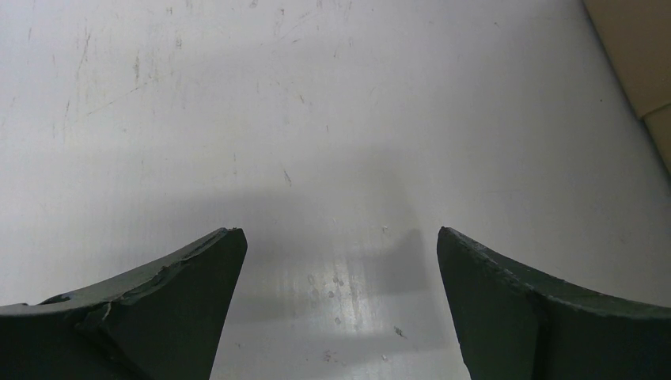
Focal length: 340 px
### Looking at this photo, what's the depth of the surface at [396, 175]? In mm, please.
Its depth is about 183 mm.

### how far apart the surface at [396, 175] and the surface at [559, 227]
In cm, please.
My estimate is 9.4 cm.

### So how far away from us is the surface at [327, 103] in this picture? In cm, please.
It's about 19.1 cm away.

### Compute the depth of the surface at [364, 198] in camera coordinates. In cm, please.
I'd say 17.8 cm.

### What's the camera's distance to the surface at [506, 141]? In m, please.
About 0.198 m from the camera.

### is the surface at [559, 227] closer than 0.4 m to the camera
yep

